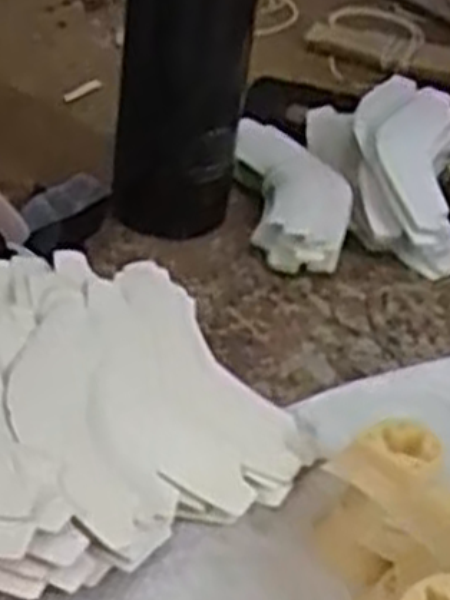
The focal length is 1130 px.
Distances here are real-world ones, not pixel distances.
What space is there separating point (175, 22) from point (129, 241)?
0.12 metres

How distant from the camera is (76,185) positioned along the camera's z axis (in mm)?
600

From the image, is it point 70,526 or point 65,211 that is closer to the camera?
point 70,526

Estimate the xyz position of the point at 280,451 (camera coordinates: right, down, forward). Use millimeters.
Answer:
(22, 60, 447)

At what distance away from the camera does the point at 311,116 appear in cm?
73.3

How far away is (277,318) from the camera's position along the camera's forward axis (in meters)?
0.57

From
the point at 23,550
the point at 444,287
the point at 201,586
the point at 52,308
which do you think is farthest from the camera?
the point at 444,287

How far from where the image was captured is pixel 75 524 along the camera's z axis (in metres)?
0.38

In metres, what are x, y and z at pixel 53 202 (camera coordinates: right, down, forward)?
(-0.087, -0.049, 0.579)

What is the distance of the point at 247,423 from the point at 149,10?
9.51 inches

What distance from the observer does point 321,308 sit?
58.1 centimetres

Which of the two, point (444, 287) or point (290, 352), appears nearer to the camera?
point (290, 352)

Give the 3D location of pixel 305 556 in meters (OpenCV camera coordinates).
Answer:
(0.032, 0.100, 0.436)

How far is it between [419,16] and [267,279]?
397 millimetres

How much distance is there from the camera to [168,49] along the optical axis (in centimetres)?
59.5

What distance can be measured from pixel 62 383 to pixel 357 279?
227 mm

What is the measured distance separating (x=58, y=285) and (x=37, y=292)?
0.01 meters

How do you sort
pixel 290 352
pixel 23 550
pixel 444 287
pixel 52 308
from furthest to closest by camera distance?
1. pixel 444 287
2. pixel 290 352
3. pixel 52 308
4. pixel 23 550

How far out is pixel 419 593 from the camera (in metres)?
0.34

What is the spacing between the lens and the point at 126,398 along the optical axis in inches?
17.28

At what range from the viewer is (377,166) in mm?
632

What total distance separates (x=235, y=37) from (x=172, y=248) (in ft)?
0.37
